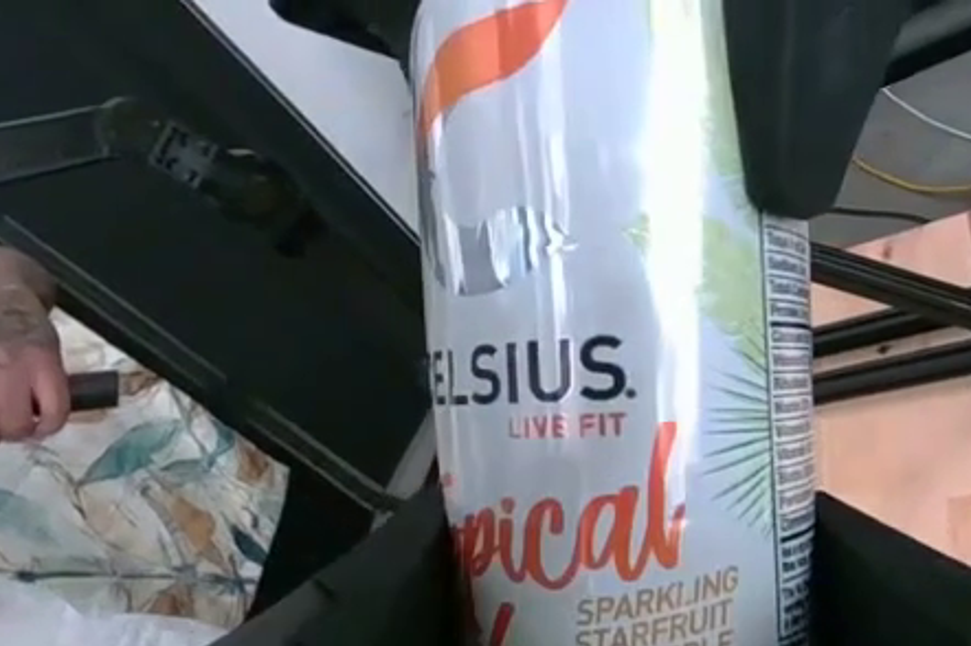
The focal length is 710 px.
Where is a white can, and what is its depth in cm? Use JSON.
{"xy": [618, 286], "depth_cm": 7.9}
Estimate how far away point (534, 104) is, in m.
0.079
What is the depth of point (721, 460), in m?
0.082
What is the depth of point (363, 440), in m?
2.280
